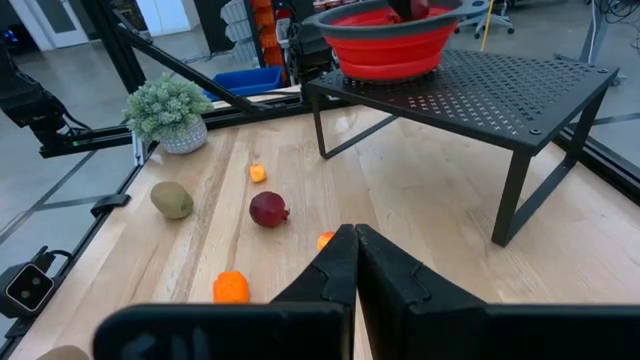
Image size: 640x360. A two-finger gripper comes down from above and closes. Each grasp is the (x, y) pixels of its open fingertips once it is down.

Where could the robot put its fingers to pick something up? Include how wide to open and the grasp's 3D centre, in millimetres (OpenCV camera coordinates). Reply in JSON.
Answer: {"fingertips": [[246, 216], [297, 210]], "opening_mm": 73, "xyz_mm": [-68, 43, 451]}

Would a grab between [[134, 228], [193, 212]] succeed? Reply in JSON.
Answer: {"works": false, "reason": "slips"}

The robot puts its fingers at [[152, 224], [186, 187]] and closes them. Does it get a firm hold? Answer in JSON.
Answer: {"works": true}

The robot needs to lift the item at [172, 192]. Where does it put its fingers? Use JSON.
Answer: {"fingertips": [[149, 223], [197, 188]]}

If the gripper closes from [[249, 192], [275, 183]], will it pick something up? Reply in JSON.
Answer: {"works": false, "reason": "misses"}

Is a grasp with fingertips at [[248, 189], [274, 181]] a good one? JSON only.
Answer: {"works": false, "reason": "misses"}

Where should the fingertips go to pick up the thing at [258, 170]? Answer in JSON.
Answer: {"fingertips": [[246, 181], [271, 173]]}

